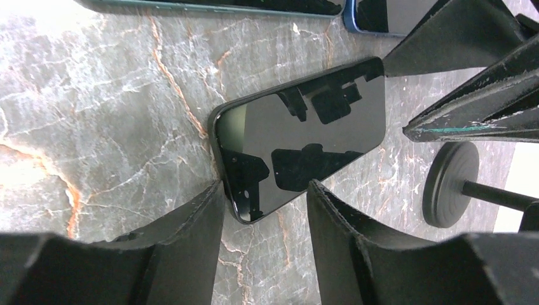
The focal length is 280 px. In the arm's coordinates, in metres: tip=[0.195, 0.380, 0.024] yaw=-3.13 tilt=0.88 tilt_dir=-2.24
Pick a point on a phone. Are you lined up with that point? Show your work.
Phone: pixel (290, 133)
Going straight down, the gripper lands at: (255, 179)
Error right in the picture ≈ 0.025 m
Error up in the picture ≈ 0.024 m
Picture right, in the arm's axes = (cos(yaw), sin(yaw)) = (cos(-3.13), sin(-3.13)) = (-1.000, -0.012)
Picture up, in the arm's axes = (-sin(yaw), cos(yaw)) = (0.012, -1.000)
Move = error right * picture right + error up * picture up = 0.025 * (-1.000, -0.012) + 0.024 * (0.012, -1.000) = (-0.025, -0.024) m
Target = tip + move = (0.195, 0.380) + (-0.025, -0.024) = (0.170, 0.356) m
Length of the move = sqrt((-0.025)^2 + (-0.024)^2) = 0.035 m
Lined up (within 0.02 m)? 0.035 >= 0.02, so no
